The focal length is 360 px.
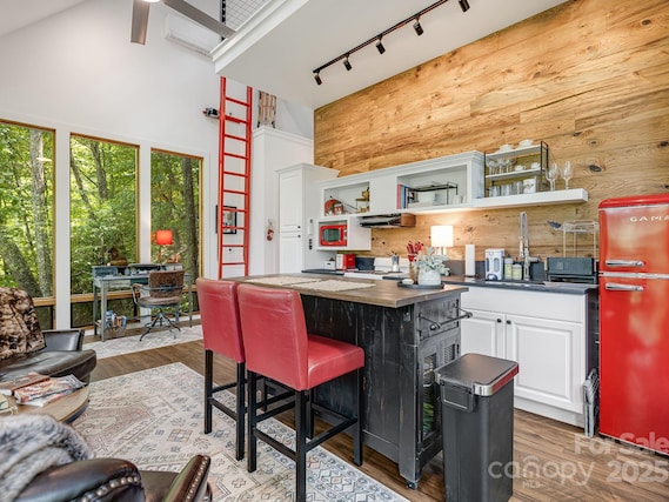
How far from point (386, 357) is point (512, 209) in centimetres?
221

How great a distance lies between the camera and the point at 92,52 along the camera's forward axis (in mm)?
4647

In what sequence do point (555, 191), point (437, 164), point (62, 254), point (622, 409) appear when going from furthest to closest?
point (62, 254)
point (437, 164)
point (555, 191)
point (622, 409)

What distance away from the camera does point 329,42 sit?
3.66 metres

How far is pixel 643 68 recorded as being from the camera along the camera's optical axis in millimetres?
2782

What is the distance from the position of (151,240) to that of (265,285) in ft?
12.4

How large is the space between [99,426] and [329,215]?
3309 millimetres

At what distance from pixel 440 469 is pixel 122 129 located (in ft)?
18.0

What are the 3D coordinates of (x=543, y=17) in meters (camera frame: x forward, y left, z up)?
(3.25, -1.83, 2.05)

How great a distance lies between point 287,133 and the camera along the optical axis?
610cm

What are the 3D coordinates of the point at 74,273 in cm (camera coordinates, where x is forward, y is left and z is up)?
(466, 346, -30)

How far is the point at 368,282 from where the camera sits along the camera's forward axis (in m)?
2.40

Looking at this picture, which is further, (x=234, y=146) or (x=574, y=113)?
(x=234, y=146)

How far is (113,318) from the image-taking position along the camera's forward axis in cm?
473

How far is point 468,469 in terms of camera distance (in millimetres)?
1582

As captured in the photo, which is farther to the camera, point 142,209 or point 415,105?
point 142,209

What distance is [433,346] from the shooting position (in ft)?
6.37

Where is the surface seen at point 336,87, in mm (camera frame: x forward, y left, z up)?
(4654, -24, 2106)

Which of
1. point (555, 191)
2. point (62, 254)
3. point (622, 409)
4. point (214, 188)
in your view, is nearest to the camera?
point (622, 409)

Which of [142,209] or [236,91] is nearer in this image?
[142,209]

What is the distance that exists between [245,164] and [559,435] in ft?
17.6

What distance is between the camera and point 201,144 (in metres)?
5.78

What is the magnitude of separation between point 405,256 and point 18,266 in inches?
184
